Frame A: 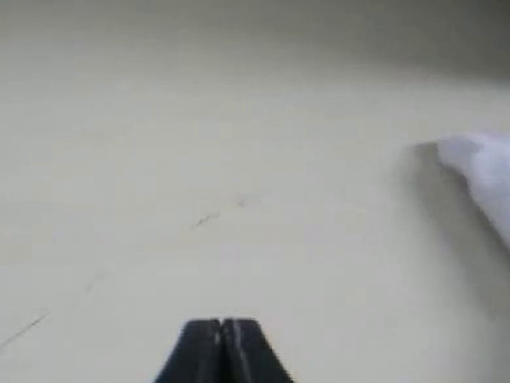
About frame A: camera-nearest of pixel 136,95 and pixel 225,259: Pixel 225,259.
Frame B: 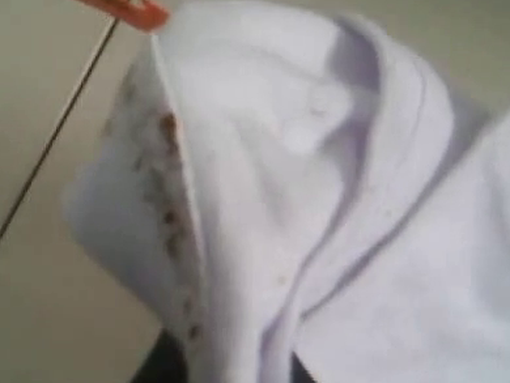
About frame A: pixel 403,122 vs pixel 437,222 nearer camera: Pixel 437,222.
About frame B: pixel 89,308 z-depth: 323 mm.
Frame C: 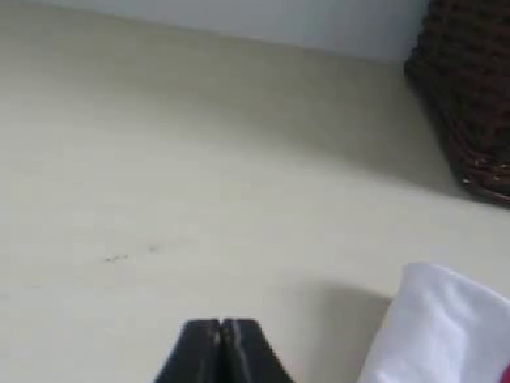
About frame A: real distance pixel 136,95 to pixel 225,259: 161 mm.
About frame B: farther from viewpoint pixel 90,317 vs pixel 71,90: Pixel 71,90.
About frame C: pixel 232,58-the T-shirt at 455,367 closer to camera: The T-shirt at 455,367.
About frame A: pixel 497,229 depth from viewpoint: 363 mm.
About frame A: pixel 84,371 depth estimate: 307 mm.
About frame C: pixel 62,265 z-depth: 359 mm.
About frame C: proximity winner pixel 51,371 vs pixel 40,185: Pixel 51,371.
